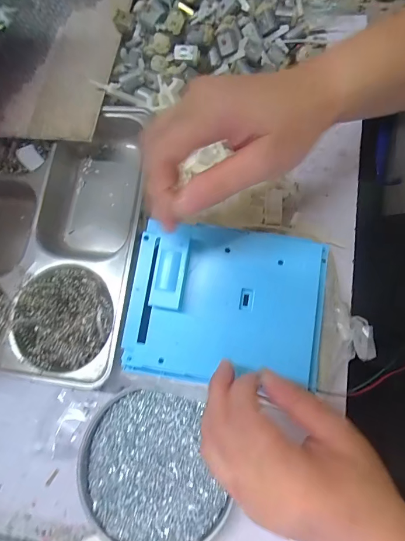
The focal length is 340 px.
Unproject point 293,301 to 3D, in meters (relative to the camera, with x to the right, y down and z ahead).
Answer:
(0.073, 0.025, 0.274)

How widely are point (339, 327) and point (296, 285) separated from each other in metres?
0.061

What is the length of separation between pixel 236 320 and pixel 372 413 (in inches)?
8.73

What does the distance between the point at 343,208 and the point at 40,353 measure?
326 mm

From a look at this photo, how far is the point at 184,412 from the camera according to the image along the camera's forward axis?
30.4 cm

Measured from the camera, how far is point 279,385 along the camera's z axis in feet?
0.710

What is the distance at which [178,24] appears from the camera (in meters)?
0.353

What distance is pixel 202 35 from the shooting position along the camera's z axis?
14.05 inches

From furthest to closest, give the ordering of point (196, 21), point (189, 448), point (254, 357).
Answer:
point (196, 21) → point (189, 448) → point (254, 357)

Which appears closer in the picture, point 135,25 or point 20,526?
point 20,526

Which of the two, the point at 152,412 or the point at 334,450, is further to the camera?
the point at 152,412

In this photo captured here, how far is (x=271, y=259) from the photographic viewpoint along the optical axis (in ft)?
0.911

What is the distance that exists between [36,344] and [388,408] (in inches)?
14.41

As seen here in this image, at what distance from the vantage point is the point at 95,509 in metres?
0.292

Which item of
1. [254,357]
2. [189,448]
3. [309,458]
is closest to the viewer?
[309,458]

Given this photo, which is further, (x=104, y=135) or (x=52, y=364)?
(x=104, y=135)

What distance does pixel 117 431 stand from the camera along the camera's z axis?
0.304 metres

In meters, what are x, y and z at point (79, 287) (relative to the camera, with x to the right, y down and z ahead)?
(-0.118, 0.017, 0.325)

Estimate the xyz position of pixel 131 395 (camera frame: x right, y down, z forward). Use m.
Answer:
(-0.065, 0.115, 0.312)

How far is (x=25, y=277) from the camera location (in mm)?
325

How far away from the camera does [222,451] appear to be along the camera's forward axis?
0.650 feet

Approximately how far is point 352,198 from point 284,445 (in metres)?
0.263

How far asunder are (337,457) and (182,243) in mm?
174
